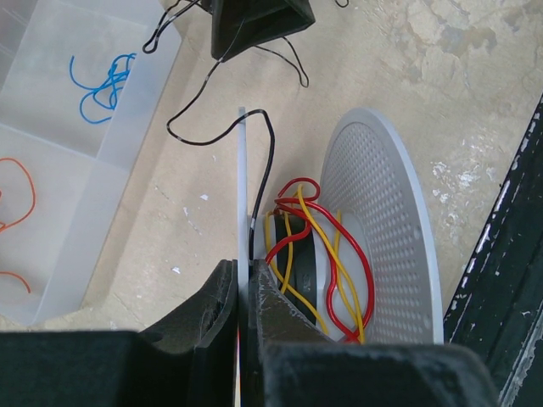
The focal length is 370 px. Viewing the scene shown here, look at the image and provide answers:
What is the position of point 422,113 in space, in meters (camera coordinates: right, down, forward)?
(0.132, -0.079, 0.322)

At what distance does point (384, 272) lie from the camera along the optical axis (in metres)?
0.158

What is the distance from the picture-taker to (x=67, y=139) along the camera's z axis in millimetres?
355

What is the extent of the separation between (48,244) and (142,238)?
95 mm

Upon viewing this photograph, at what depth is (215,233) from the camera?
332 millimetres

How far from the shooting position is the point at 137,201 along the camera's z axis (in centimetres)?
34.3

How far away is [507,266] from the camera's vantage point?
0.978 ft

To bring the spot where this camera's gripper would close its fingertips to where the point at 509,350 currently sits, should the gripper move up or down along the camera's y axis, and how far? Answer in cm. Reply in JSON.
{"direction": "down", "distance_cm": 9.1}

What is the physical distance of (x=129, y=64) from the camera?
355 mm

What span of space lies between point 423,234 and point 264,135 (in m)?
0.229

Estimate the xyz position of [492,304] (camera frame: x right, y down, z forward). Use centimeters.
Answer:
(18.0, 8.2, 29.6)

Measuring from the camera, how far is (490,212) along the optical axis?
0.308m

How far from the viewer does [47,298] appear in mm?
288

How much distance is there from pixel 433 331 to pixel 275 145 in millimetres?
240

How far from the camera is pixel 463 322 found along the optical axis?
298 millimetres

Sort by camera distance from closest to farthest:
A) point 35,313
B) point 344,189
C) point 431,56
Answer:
point 344,189 → point 35,313 → point 431,56

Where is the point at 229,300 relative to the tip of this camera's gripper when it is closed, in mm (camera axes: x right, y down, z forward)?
(-1, 0, -50)

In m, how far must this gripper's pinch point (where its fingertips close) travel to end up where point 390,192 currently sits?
0.068

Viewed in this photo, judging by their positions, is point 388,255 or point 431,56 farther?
point 431,56

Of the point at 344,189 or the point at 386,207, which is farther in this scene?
the point at 344,189

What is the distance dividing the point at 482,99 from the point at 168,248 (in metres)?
0.308

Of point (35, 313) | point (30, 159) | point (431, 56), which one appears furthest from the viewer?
point (30, 159)

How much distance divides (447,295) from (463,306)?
1.4 centimetres

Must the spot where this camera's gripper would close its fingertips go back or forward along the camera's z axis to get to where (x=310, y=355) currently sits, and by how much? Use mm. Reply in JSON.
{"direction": "back", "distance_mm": 116}

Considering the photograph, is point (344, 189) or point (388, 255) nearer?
point (388, 255)

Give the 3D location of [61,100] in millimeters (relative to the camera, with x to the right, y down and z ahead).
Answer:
(-211, -103, 360)

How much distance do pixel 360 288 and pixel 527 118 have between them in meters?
0.251
